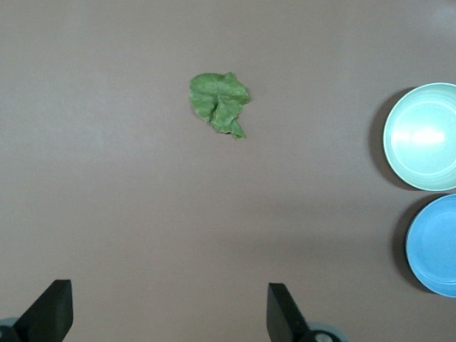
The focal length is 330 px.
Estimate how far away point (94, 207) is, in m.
0.65
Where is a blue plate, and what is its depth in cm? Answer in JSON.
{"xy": [435, 234], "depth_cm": 62.8}
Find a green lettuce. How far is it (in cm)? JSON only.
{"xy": [219, 96], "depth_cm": 61.7}
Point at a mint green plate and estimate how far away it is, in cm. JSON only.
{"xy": [423, 126], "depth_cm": 62.2}
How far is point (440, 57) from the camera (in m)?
0.62
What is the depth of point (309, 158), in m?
0.64
